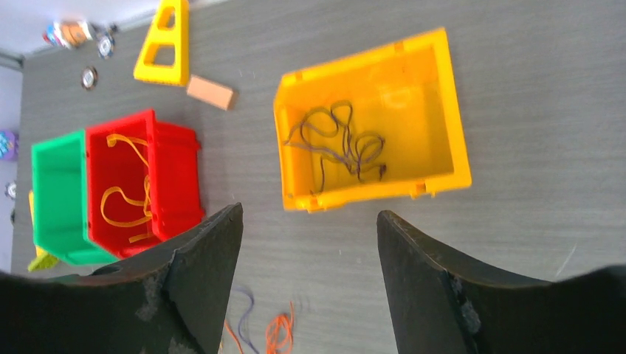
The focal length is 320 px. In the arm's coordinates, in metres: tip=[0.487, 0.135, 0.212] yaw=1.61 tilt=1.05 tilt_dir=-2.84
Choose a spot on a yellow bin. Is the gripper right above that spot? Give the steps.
Yellow bin: pixel (368, 117)
Where the gripper would land: (389, 215)
Error right in the image: about -0.018 m
Error up in the image: about 0.102 m
Image right, in the arm's axes = (cos(yaw), sin(yaw)) = (cos(1.61), sin(1.61)) = (-0.039, 0.999)
Image up, in the arm's axes = (-sin(yaw), cos(yaw)) = (-0.999, -0.039)
Move = error right * image right + error up * image up = -0.018 * (-0.039, 0.999) + 0.102 * (-0.999, -0.039) = (-0.101, -0.022) m
New position = tip + move = (0.487, 0.135) + (-0.101, -0.022) = (0.386, 0.113) m
Distance to move = sqrt((-0.101)^2 + (-0.022)^2) = 0.103 m
Lined up (within 0.02 m)? 0.103 >= 0.02, so no
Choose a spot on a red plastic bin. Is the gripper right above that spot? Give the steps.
Red plastic bin: pixel (118, 169)
Where the gripper would land: (389, 215)
Error right in the image: about -0.352 m
Error up in the image: about 0.061 m
Image right, in the arm's axes = (cos(yaw), sin(yaw)) = (cos(1.61), sin(1.61)) = (-0.039, 0.999)
Image up, in the arm's axes = (-sin(yaw), cos(yaw)) = (-0.999, -0.039)
Move = error right * image right + error up * image up = -0.352 * (-0.039, 0.999) + 0.061 * (-0.999, -0.039) = (-0.047, -0.354) m
New position = tip + move = (0.487, 0.135) + (-0.047, -0.354) = (0.440, -0.219) m
Distance to move = sqrt((-0.047)^2 + (-0.354)^2) = 0.357 m
Lined up (within 0.02 m)? 0.357 >= 0.02, so no
